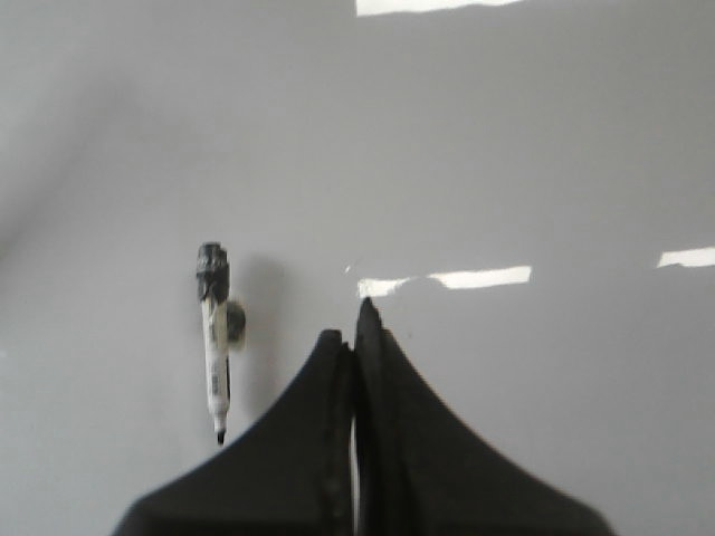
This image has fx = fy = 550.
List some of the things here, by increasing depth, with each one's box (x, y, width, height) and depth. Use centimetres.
1. black and white pen: [197, 242, 33, 202], 35.4 cm
2. small dark round object: [227, 300, 19, 42], 36.8 cm

